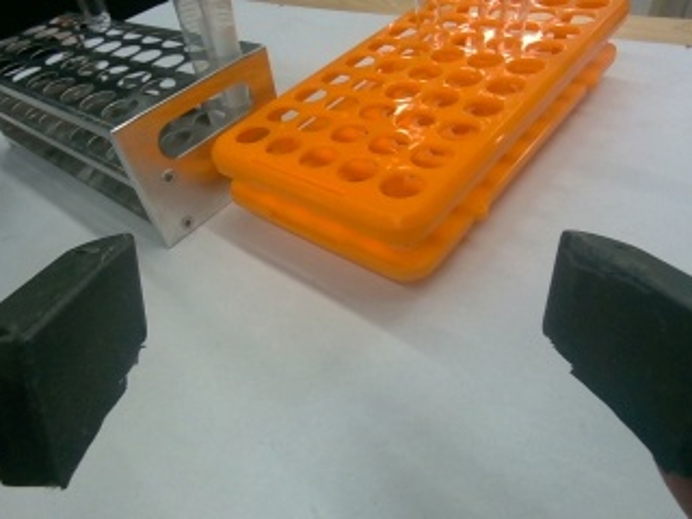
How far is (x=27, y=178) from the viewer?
335mm

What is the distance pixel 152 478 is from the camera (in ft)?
0.542

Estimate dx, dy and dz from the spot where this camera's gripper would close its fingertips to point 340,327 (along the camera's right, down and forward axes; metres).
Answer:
(-0.003, 0.023, 0.092)

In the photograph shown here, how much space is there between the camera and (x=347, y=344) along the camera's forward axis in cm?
19.8

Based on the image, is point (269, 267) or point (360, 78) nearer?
point (269, 267)

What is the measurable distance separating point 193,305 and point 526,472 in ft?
0.511

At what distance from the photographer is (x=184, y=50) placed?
266mm

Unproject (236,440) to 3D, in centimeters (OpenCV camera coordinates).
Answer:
(-4.1, 6.7, 17.3)

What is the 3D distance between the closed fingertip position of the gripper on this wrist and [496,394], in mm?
93

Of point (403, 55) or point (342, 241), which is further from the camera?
point (403, 55)

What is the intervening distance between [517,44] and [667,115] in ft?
0.325

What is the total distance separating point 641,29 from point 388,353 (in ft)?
1.301

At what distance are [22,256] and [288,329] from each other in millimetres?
183

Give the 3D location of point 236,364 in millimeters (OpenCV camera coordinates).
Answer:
(-47, 45, 197)

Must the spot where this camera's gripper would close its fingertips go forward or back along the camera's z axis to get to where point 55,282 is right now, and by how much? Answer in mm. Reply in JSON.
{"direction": "back", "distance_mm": 40}

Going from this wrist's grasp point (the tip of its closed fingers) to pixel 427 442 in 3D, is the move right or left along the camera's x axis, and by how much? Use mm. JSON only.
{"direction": "right", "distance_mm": 28}

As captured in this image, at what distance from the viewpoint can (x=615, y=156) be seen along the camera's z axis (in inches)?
10.39

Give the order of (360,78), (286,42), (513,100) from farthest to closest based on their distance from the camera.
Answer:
1. (286,42)
2. (360,78)
3. (513,100)

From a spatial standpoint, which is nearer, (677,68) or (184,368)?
(184,368)

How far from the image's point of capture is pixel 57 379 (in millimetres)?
66

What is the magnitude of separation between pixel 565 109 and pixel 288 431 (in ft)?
0.742

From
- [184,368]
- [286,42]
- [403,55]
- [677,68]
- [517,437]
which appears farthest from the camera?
[286,42]

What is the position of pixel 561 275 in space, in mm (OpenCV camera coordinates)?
(40, 3, 91)

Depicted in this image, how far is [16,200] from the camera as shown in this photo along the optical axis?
1.036 feet

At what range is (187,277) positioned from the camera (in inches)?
9.38

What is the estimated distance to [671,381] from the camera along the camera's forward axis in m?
0.073

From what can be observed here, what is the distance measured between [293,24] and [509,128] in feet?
1.163
